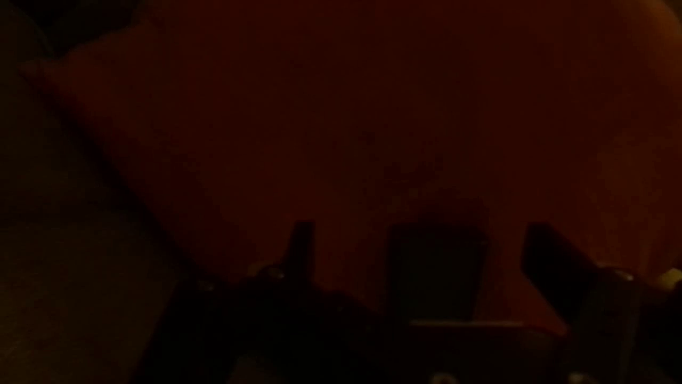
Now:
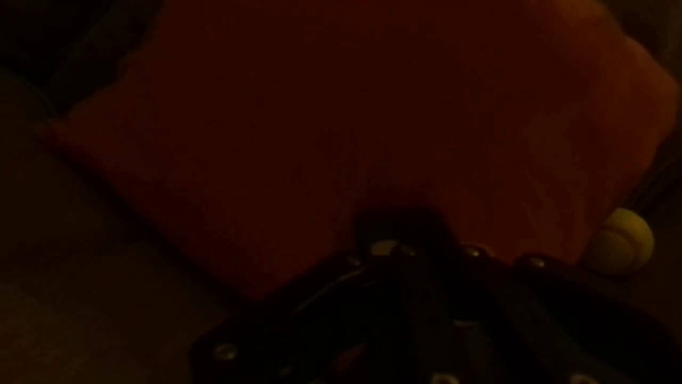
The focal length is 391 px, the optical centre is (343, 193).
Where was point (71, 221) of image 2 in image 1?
[44, 177]
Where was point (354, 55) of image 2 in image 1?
[412, 39]
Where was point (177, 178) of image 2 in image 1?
[180, 149]
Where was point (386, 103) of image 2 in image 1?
[441, 100]
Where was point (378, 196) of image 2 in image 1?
[413, 207]
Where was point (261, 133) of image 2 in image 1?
[288, 111]
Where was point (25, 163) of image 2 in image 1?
[5, 102]
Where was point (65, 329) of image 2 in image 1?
[6, 309]
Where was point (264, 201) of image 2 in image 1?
[277, 192]
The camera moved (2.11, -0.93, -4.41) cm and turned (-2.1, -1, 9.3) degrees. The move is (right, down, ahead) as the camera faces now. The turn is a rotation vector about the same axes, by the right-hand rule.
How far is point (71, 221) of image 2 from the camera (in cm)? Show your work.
Same point in image 1: (44, 177)
Lens distortion: small
With the camera's turn undone = (44, 177) rotated by (2.1, 1, -9.3) degrees = (55, 210)
Disparity in x = 55 - 71 = -16 px
Pixels from centre = 55 - 343 = -288 px
Depth = (focal length × move right - pixels from centre × move ahead) / disparity = (391 × 2.11 - (-288) × (-4.41)) / (-16) = (825.01 - 1270.08) / (-16) = -445.07 / (-16) = 27.8 cm
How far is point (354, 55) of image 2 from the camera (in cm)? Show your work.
Same point in image 1: (412, 39)
Lens distortion: small
With the camera's turn undone = (412, 39) rotated by (2.1, 1, -9.3) degrees = (393, 12)
Disparity in y = 12 - 55 = -43 px
Pixels from centre = 12 - 193 = -181 px
Depth = (focal length × move down - pixels from centre × move ahead) / disparity = (391 × (-0.93) - (-181) × (-4.41)) / (-43) = (-363.63 - 798.21) / (-43) = -1161.84 / (-43) = 27.0 cm
